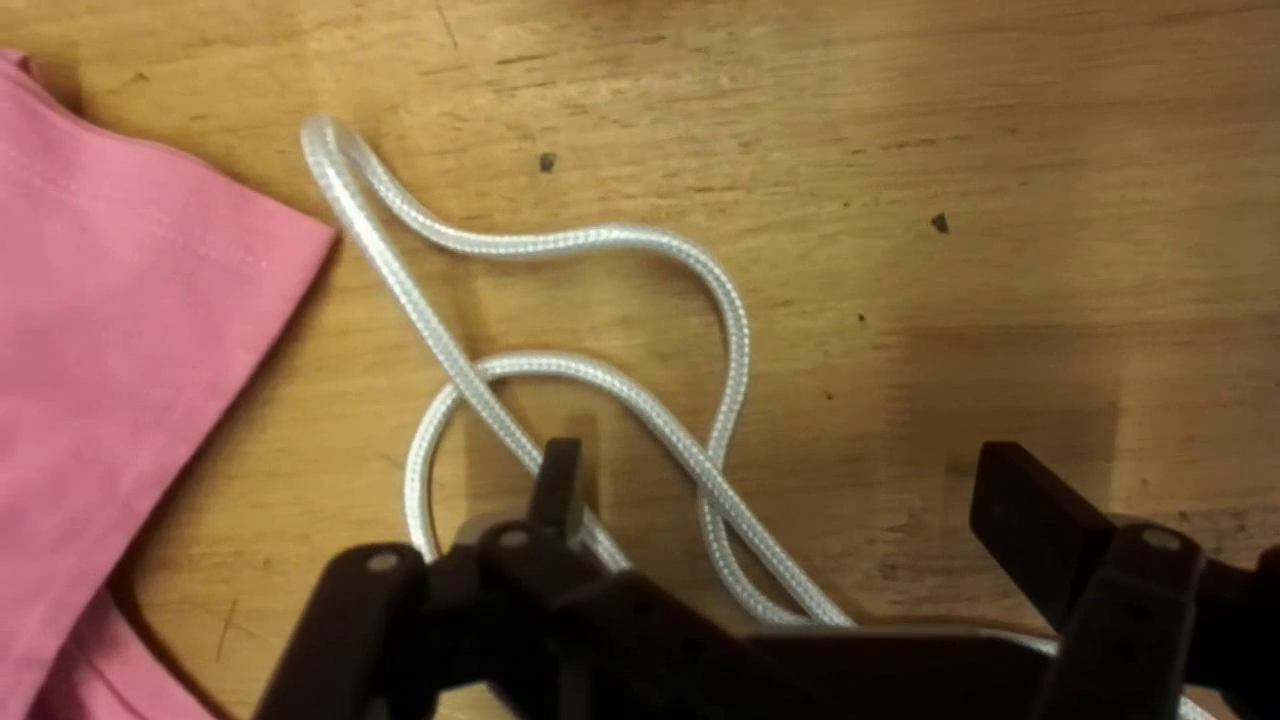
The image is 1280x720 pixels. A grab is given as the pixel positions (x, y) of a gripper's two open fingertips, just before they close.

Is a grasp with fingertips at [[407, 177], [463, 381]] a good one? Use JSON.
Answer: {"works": false, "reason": "too_narrow"}

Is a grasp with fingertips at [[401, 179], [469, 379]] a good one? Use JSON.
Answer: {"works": false, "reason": "too_narrow"}

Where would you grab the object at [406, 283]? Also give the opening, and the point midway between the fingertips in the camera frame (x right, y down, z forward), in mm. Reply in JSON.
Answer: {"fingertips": [[397, 333], [507, 281]], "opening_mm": 29, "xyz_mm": [-44, -13, 169]}

